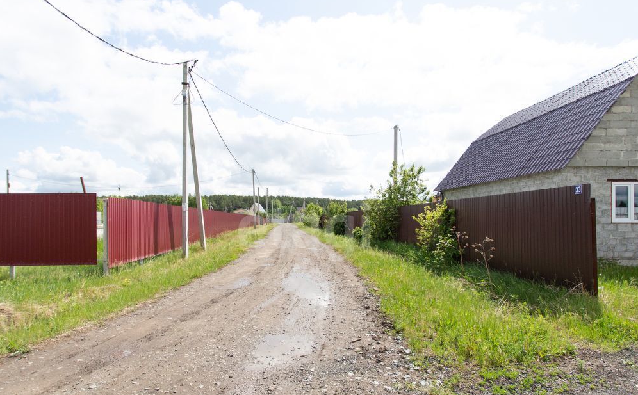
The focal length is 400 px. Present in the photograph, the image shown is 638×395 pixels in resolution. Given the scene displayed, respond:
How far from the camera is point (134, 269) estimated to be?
998 cm

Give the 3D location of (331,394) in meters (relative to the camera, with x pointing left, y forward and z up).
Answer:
(-0.11, 3.55, -1.79)

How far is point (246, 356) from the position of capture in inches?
176

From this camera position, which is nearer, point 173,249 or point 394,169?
point 173,249

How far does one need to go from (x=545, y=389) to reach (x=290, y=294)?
16.4ft

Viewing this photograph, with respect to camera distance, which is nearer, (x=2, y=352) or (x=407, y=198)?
(x=2, y=352)

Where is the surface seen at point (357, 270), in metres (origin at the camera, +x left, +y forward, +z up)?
(-1.06, 11.15, -2.07)

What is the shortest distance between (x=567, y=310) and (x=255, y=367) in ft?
14.9

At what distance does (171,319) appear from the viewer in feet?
19.8

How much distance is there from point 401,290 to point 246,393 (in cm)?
432

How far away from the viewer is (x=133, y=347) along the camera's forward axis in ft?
15.7

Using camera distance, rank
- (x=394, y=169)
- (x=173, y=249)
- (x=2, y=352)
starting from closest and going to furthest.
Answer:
1. (x=2, y=352)
2. (x=173, y=249)
3. (x=394, y=169)

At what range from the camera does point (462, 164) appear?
1991 cm

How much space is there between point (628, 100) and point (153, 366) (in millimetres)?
13419

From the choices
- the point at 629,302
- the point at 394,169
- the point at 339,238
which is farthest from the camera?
the point at 339,238

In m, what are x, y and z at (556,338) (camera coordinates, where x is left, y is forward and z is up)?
(-2.79, 4.72, -1.66)

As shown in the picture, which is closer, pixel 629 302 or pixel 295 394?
pixel 295 394

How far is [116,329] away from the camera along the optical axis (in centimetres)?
555

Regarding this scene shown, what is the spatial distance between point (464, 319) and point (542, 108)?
574 inches

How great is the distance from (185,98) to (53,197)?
5.74 m

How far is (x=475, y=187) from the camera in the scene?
1686cm

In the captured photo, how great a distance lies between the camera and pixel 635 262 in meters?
10.8

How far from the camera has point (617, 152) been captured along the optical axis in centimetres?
1119
